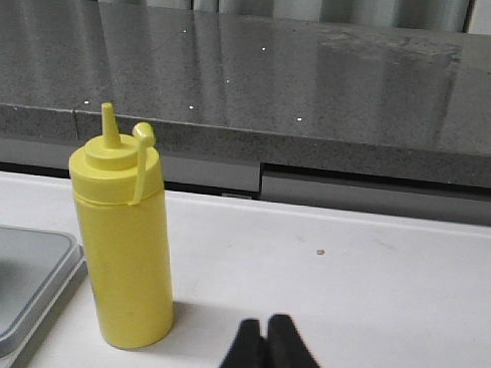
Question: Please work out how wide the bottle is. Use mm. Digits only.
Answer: 59

